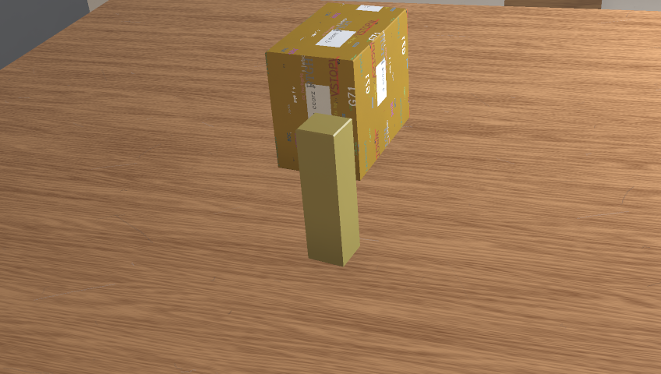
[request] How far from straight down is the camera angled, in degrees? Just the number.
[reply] 59
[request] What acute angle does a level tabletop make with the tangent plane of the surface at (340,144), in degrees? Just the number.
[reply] 90
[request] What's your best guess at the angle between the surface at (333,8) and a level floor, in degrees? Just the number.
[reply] 0
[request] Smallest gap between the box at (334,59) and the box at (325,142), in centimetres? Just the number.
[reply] 8.0
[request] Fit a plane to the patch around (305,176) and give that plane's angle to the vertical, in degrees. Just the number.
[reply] 0
